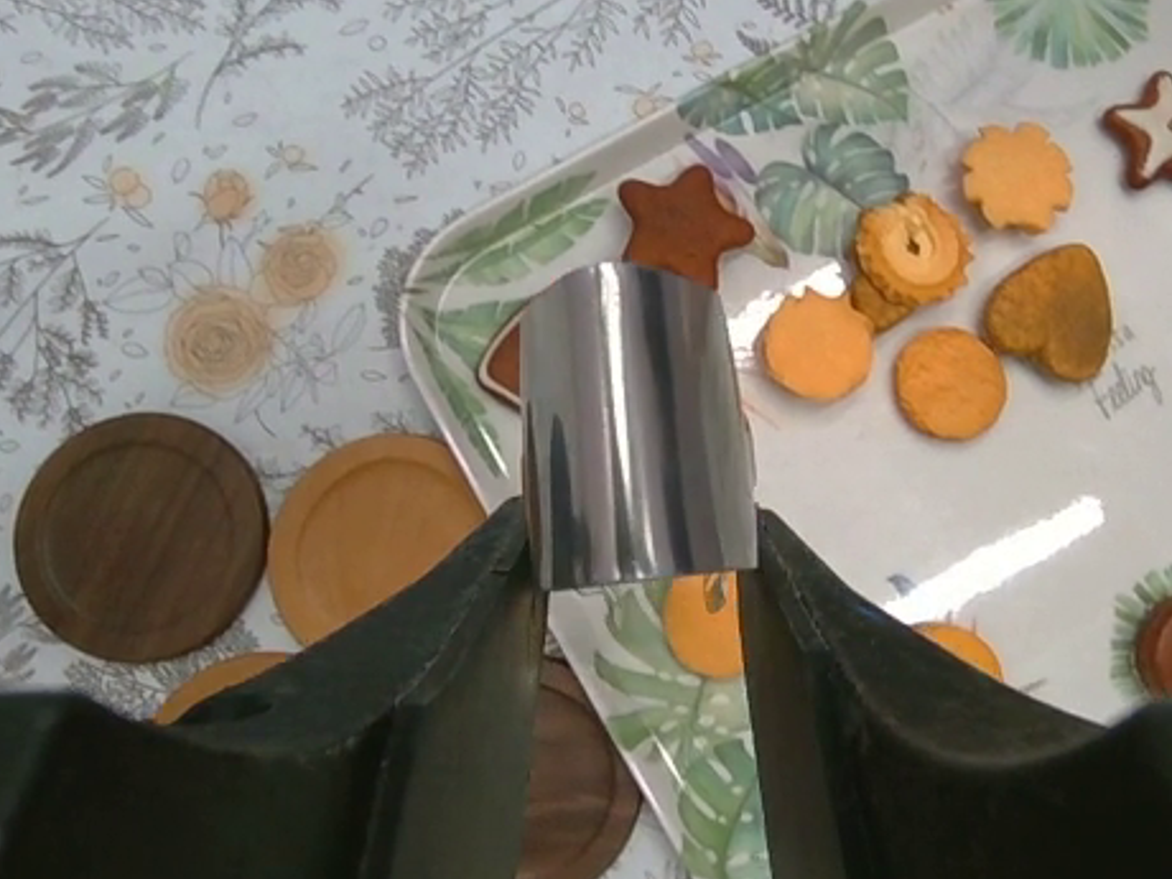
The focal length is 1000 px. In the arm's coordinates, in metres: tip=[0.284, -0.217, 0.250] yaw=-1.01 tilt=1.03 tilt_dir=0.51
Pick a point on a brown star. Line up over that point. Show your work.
Brown star: pixel (686, 230)
Spot straight below the gripper: (643, 527)
Gap right in the picture ~ 0.030 m
Gap up in the picture ~ 0.114 m
Picture right, in the arm's axes = (cos(yaw), sin(yaw)) = (cos(-1.01), sin(-1.01)) = (0.532, -0.847)
Picture up, in the arm's axes = (-sin(yaw), cos(yaw)) = (0.847, 0.532)
Move = gap right * picture right + gap up * picture up = 0.030 * (0.532, -0.847) + 0.114 * (0.847, 0.532) = (0.113, 0.035) m
Goal = tip + move = (0.284, -0.217) + (0.113, 0.035) = (0.397, -0.182) m
Length of the move = sqrt(0.113**2 + 0.035**2) = 0.118 m
Lined up already (within 0.02 m)? 0.118 >= 0.02, so no
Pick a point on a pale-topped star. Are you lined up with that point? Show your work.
Pale-topped star: pixel (1163, 131)
Spot straight below the gripper: (643, 527)
Gap right in the picture ~ 0.218 m
Gap up in the picture ~ 0.162 m
Picture right, in the arm's axes = (cos(yaw), sin(yaw)) = (cos(-1.01), sin(-1.01)) = (0.532, -0.847)
Picture up, in the arm's axes = (-sin(yaw), cos(yaw)) = (0.847, 0.532)
Move = gap right * picture right + gap up * picture up = 0.218 * (0.532, -0.847) + 0.162 * (0.847, 0.532) = (0.253, -0.098) m
Goal = tip + move = (0.284, -0.217) + (0.253, -0.098) = (0.537, -0.315) m
Length of the move = sqrt(0.253**2 + (-0.098)**2) = 0.271 m
Lined up (within 0.02 m)? 0.271 >= 0.02, so no
